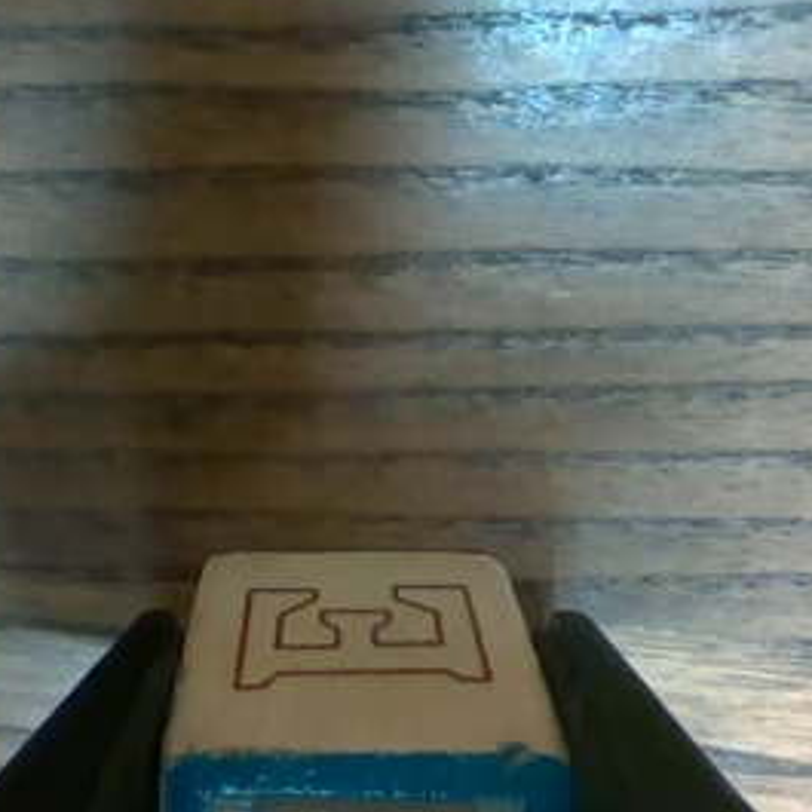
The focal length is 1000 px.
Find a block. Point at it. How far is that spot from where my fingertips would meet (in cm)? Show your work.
Where the fingertips would meet: at (345, 668), depth ≈ 9.5 cm
Block: at (366, 746), depth ≈ 7.3 cm
Ahead = object depth - fingertip depth = 7.3 - 9.5 = -2.2 cm
Right of the fingertips ≈ 0.2 cm
Down from the fingertips ≈ -0.2 cm
Distance = √(ahead² + right² + down²) = √((-2.2)² + 0.2² + (-0.2)²) = 2.2 cm
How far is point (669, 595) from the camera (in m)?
0.104
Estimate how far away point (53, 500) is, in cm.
9.9
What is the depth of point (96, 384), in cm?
9.7
